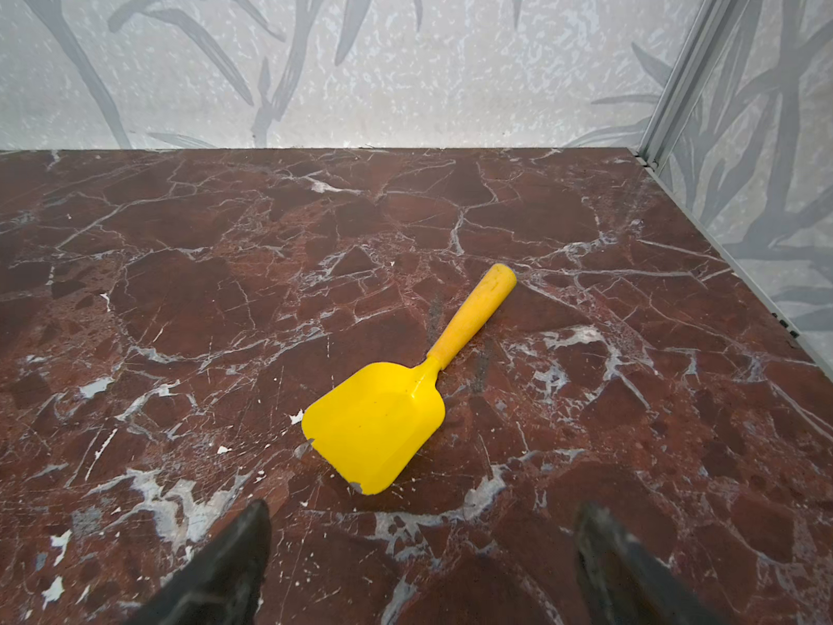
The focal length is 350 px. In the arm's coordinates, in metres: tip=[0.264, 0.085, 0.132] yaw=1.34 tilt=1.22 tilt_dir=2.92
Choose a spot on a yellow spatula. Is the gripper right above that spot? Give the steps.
Yellow spatula: at (370, 424)
Where the gripper would land: (421, 592)
Offset right in the image ≈ -0.033 m
Offset up in the image ≈ 0.083 m
Image right, in the arm's axes = (cos(yaw), sin(yaw)) = (cos(1.34), sin(1.34)) = (0.229, 0.973)
Image up, in the arm's axes = (-sin(yaw), cos(yaw)) = (-0.973, 0.229)
Move = offset right · image right + offset up · image up = -0.033 · (0.229, 0.973) + 0.083 · (-0.973, 0.229) = (-0.088, -0.013) m
Target = tip + move = (0.264, 0.085) + (-0.088, -0.013) = (0.176, 0.072) m
Distance to move = √((-0.088)² + (-0.013)²) = 0.089 m
Lined up (within 0.02 m)? 0.089 ≥ 0.02, so no
